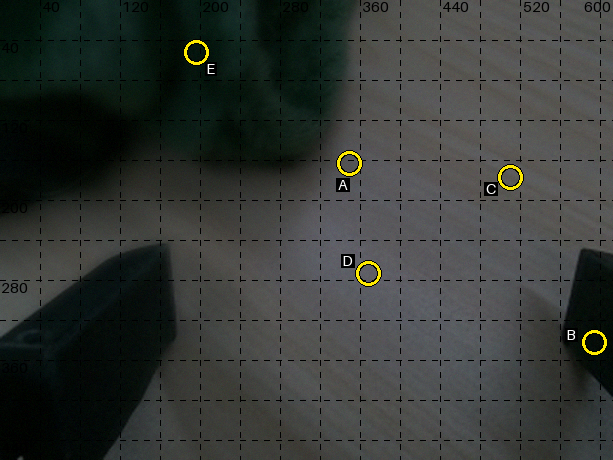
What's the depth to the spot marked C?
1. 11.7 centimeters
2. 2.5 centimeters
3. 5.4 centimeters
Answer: 1. 11.7 centimeters
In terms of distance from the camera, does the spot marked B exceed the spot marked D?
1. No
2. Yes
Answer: 1. No
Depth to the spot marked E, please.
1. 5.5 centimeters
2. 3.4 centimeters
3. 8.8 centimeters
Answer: 3. 8.8 centimeters
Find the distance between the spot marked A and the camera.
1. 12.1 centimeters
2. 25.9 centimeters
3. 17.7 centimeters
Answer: 1. 12.1 centimeters
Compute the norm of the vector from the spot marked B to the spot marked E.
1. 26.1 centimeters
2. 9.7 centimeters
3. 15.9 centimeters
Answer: 2. 9.7 centimeters
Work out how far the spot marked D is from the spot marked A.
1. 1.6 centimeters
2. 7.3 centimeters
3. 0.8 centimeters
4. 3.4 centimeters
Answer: 4. 3.4 centimeters
